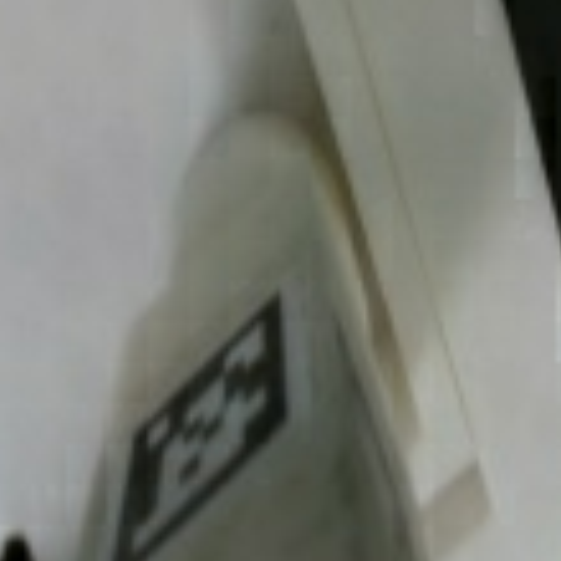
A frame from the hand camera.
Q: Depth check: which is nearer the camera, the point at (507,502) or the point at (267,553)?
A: point at (267,553)
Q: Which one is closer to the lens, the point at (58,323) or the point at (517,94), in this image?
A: point at (517,94)
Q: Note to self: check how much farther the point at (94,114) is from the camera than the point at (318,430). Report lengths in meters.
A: 0.066
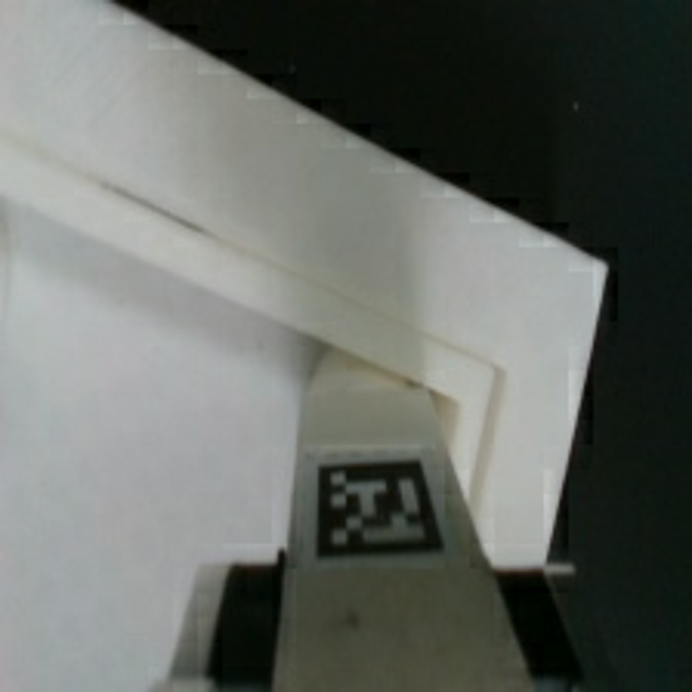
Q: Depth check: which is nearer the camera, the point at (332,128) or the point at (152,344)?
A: point at (332,128)
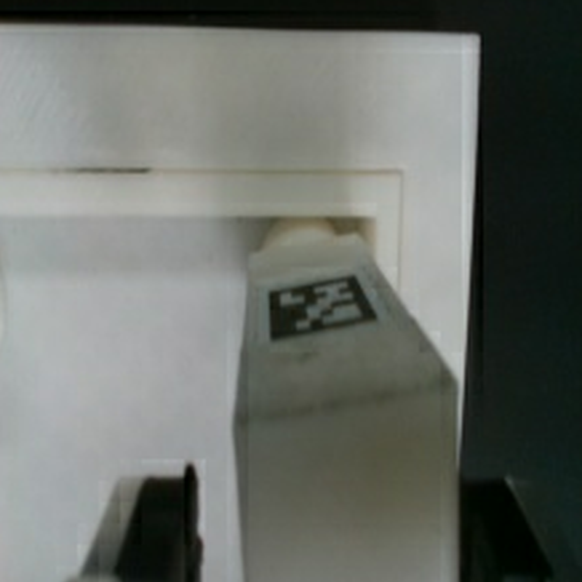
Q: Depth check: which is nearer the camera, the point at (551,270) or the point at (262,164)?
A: point at (262,164)
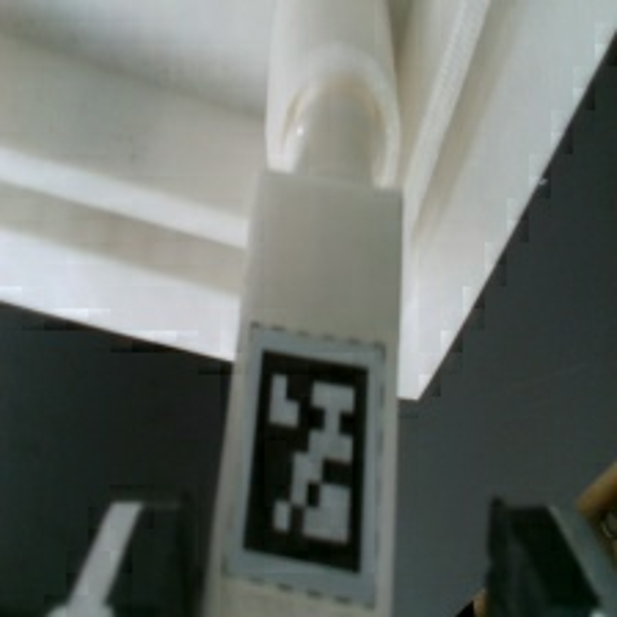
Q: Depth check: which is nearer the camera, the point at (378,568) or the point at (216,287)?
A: point at (378,568)
